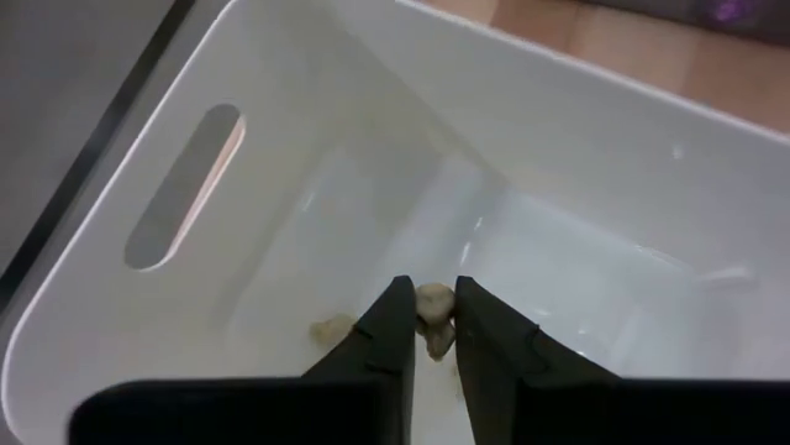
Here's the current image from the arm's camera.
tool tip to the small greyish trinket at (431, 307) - 1.3 cm
